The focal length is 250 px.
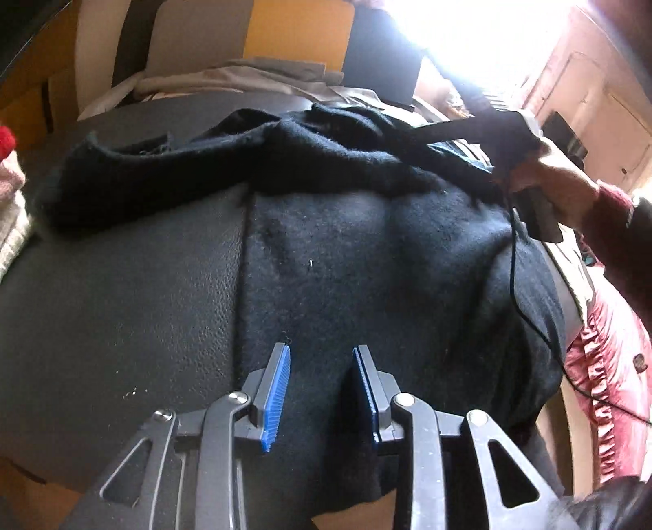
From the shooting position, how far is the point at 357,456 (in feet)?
0.342

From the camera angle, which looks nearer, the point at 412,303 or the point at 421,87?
the point at 412,303

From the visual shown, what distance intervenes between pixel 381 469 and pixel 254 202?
0.639ft

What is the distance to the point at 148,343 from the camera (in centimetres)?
11.3

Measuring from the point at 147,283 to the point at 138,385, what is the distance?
0.211 feet

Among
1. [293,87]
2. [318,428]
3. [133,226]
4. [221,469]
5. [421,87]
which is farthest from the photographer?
[421,87]

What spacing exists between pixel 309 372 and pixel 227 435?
0.067 m

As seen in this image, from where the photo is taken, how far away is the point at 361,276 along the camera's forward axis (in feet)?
0.526

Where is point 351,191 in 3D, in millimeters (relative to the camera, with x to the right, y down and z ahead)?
(25, -75, 202)

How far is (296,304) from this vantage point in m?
0.142

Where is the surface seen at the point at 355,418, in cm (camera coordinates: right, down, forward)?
(1.7, 7.2, 11.6)

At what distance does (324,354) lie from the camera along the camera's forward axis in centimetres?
13.2

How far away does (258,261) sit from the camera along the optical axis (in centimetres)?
15.2

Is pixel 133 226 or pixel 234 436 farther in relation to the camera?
pixel 133 226

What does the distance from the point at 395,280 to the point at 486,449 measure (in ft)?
0.408

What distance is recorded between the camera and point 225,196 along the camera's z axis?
0.180 meters

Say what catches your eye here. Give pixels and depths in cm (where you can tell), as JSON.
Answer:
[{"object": "cable", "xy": [530, 318]}, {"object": "black fleece garment", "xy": [367, 253], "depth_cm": 17.1}]

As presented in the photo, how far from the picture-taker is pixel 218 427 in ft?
0.217
